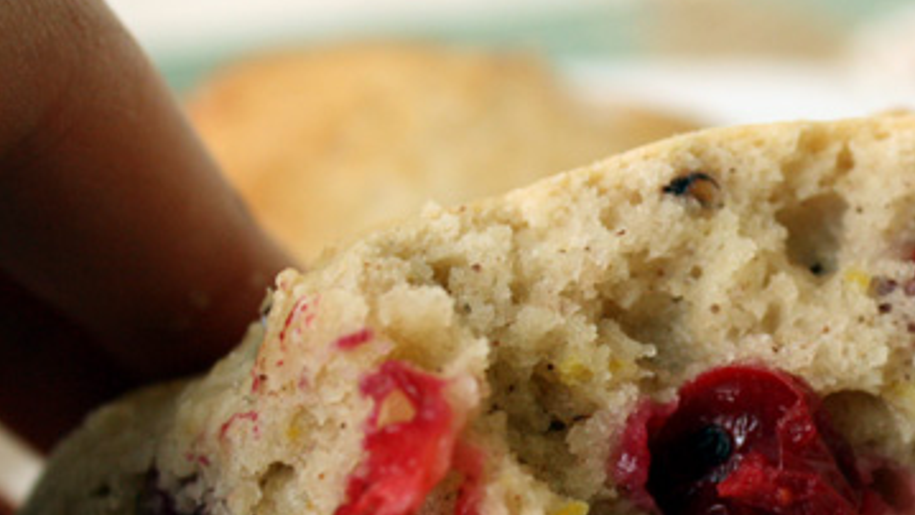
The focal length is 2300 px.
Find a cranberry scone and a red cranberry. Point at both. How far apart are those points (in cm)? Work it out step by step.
Cranberry scone: at (760, 411), depth ~ 12.8 cm
Red cranberry: at (745, 465), depth ~ 12.6 cm
Gap across the image ~ 0.3 cm
Depth gap = 12.8 - 12.6 = 0.2 cm
Distance = sqrt(gap across the image**2 + depth gap**2) = sqrt(0.3**2 + 0.2**2) = 0.4 cm
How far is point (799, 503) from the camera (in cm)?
12.7
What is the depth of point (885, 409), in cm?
13.3
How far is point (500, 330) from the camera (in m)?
0.125
